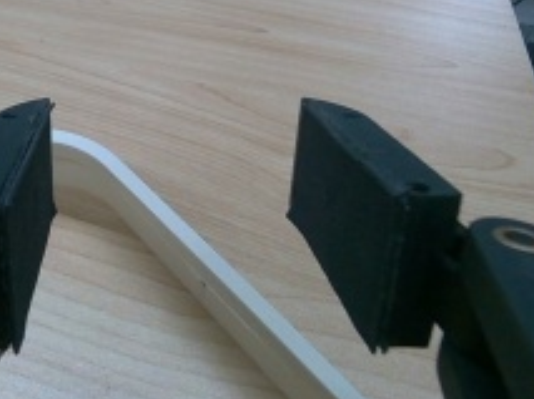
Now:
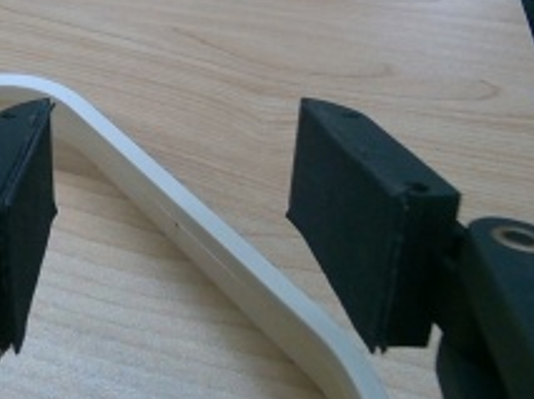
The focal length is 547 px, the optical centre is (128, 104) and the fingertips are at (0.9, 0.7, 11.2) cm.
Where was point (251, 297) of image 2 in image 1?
[275, 361]
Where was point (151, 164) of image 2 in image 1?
[173, 217]
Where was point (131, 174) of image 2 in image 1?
[155, 227]
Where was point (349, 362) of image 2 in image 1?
out of view
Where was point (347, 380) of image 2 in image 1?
out of view
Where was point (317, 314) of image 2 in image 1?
[337, 380]
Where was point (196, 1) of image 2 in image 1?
[220, 57]
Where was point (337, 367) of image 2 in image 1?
out of view
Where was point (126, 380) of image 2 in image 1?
out of view
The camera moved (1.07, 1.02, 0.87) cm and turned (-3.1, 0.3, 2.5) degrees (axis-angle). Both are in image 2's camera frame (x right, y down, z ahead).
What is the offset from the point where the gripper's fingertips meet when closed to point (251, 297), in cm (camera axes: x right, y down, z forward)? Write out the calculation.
Same point in image 1: (275, 361)
Lens distortion: small
With the camera's turn undone = (275, 361) rotated by (3.1, -0.3, -2.5) degrees = (279, 319)
Parallax in x = 279 - 251 = 28 px
Pixels from centre = 279 - 128 = 151 px
Depth = (focal length * move right - pixels from centre * move ahead) / parallax = (547 * 1.07 - 151 * 0.87) / 28 = (585.29 - 131.37) / 28 = 453.92 / 28 = 16.2 cm
Right of the camera = (x - centre x) * depth / focal length = (251 - 128) * 16.2 / 547 = 3.6 cm
Down from the camera = (y - centre y) * depth / focal length = (297 - 104) * 16.2 / 547 = 5.7 cm
Offset = (right, down, depth) - fingertips = (3.6, 5.7, 16.2) - (0.9, 0.7, 11.2) = (2.7, 5.0, 5.0) cm
Between the fingers? no
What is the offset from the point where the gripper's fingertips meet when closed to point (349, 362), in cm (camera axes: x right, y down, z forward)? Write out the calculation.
Same point in image 1: out of view, so can't triangulate
Depth ≈ 13.0 cm
Right of the camera = (x - centre x) * depth / focal length = (349 - 128) * 13.0 / 547 = 5.3 cm
Down from the camera = (y - centre y) * depth / focal length = (362 - 104) * 13.0 / 547 = 6.1 cm
Offset = (right, down, depth) - fingertips = (5.3, 6.1, 13.0) - (0.9, 0.7, 11.2) = (4.4, 5.4, 1.8) cm
Between the fingers? no
